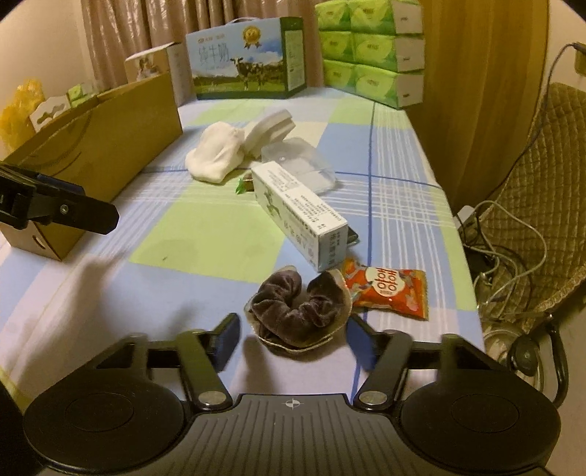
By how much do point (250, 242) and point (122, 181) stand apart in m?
0.247

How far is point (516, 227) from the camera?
549mm

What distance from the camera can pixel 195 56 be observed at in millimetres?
535

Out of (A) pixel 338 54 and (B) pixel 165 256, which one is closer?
(B) pixel 165 256

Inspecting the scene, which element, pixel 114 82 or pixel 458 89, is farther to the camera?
pixel 114 82

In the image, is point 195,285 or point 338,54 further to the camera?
point 338,54

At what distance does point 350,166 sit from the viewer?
32.8 cm

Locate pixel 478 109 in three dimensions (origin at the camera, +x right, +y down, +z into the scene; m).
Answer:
(0.521, -0.401, 0.552)

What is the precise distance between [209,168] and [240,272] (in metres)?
0.169

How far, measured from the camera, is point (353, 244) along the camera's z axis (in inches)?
9.23

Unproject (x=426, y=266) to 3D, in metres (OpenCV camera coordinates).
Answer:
(0.113, 0.011, 0.211)

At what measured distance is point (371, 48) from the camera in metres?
0.434

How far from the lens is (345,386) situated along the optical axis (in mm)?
150

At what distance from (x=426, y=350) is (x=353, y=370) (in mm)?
87

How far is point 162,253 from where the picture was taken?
0.796 feet

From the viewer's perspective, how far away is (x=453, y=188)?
0.749 m

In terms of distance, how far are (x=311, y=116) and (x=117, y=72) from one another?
1.881 meters

